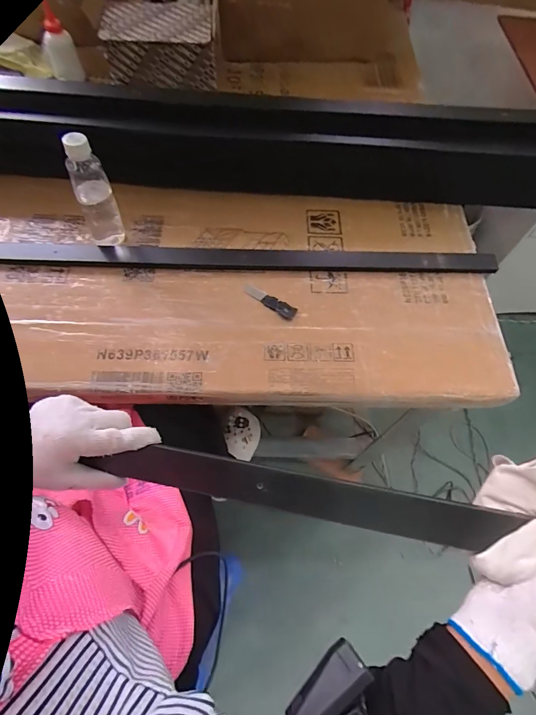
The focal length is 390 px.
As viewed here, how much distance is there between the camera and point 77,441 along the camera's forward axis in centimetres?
35.3

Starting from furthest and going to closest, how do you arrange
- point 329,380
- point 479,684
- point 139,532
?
point 329,380 → point 139,532 → point 479,684

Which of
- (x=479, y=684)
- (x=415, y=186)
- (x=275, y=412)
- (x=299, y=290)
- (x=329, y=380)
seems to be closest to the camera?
(x=479, y=684)

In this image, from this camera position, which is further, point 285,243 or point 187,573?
point 285,243

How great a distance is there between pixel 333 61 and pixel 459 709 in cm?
105.6

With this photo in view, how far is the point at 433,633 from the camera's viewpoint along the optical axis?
329 millimetres

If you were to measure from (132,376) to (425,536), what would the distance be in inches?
16.13

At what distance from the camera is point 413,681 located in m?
0.306

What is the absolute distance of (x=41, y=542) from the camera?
0.302 m

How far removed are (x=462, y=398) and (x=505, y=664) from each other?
36.4 cm

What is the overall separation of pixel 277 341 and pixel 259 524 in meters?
0.675

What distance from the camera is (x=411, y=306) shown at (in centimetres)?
64.8

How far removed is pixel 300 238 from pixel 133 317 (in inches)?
12.38

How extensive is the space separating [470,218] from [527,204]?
1.749ft

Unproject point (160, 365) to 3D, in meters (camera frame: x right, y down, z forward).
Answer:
(-0.156, 0.011, 0.571)

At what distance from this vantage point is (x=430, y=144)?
654 millimetres

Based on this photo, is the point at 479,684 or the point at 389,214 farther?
the point at 389,214

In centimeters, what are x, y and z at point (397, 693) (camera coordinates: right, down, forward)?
(10.0, 26.0, 30.5)

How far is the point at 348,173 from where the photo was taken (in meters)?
0.698

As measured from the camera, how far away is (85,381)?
0.546m

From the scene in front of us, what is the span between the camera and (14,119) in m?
0.604

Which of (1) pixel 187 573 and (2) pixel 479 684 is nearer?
(2) pixel 479 684

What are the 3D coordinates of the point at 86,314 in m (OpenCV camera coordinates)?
(-0.272, -0.064, 0.592)
